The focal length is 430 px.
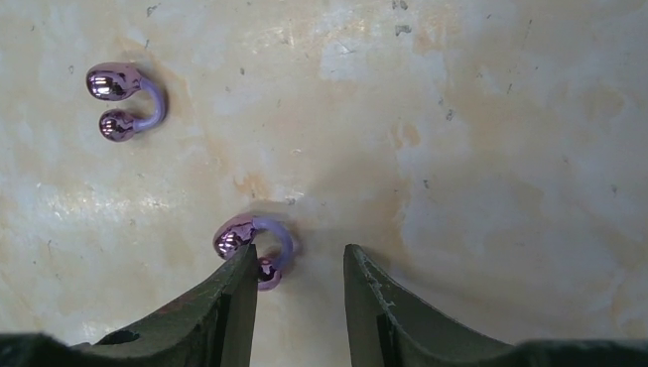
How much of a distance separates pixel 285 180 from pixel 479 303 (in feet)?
0.254

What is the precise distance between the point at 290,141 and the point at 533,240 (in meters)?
0.083

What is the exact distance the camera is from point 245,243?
0.150 metres

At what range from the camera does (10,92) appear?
0.597ft

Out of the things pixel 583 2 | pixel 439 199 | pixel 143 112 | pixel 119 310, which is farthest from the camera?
pixel 119 310

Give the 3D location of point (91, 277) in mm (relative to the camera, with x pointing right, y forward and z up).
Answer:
(-110, 197, -44)

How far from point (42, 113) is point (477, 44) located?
0.173 metres

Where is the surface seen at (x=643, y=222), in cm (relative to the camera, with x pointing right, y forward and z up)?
(8.9, 12.0, -1.1)

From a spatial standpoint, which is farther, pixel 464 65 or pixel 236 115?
pixel 236 115

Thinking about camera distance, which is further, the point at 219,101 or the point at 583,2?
the point at 219,101

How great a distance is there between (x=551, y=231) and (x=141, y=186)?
0.150m

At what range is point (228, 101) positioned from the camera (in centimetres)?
15.0

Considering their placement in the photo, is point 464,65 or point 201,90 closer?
point 464,65

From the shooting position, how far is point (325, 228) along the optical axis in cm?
15.2

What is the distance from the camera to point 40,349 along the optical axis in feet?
0.105

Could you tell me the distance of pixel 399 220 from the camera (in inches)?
5.61

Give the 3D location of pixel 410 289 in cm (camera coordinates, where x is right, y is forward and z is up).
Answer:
(3.0, 14.8, -3.7)

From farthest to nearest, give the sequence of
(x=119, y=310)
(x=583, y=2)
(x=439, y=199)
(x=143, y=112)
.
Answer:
(x=119, y=310) → (x=143, y=112) → (x=439, y=199) → (x=583, y=2)

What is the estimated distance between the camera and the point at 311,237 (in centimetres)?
15.5

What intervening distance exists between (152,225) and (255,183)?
0.179 feet

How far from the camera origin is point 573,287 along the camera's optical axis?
0.131 meters

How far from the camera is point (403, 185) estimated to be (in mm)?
139

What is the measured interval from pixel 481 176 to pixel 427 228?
24mm
